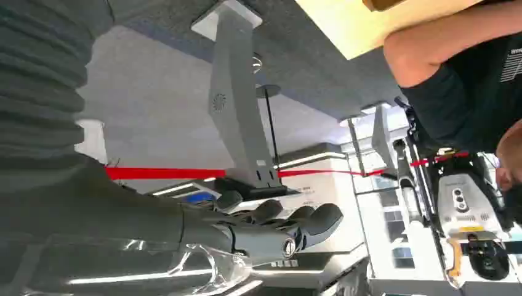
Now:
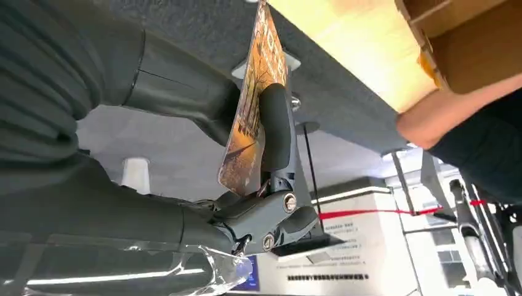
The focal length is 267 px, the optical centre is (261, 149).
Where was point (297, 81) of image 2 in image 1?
[258, 40]
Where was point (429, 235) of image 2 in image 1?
[377, 196]
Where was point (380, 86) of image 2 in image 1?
[330, 26]
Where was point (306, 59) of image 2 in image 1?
[267, 16]
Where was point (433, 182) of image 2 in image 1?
[382, 145]
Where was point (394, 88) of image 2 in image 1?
[342, 30]
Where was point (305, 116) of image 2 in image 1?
[266, 79]
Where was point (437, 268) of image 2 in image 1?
[382, 224]
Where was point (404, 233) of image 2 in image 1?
[356, 194]
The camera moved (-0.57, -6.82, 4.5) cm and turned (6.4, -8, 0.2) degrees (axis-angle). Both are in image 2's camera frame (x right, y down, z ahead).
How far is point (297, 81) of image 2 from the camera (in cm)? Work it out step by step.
In image 1: (258, 40)
Lens distortion: small
Corrected for the turn = (258, 40) rotated by (-6.4, 8, -0.2) degrees = (295, 73)
Shift in y = 73 - 81 = -8 px, too small to triangulate
Depth by eye ~ 176.8 cm
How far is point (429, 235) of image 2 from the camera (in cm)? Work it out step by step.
In image 1: (377, 196)
Lens distortion: small
Corrected for the turn = (377, 196) rotated by (-6.4, 8, -0.2) degrees = (429, 232)
Shift in y = 232 - 235 = -3 px, too small to triangulate
Depth by eye ~ 518.3 cm
